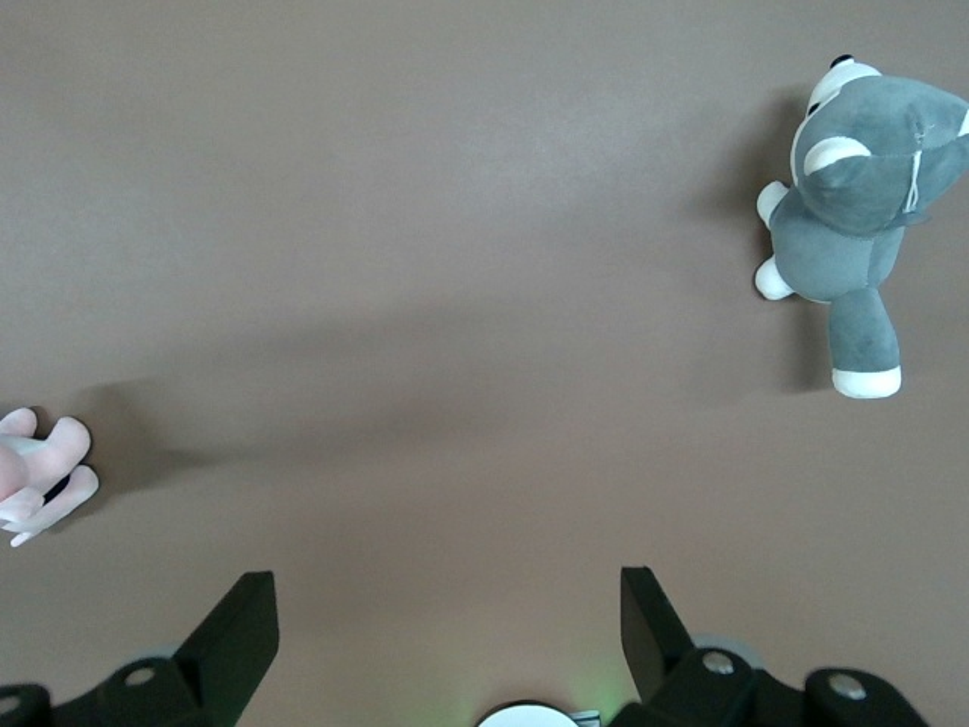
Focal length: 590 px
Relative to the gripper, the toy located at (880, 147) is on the right.
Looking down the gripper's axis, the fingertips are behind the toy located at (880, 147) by 264mm.
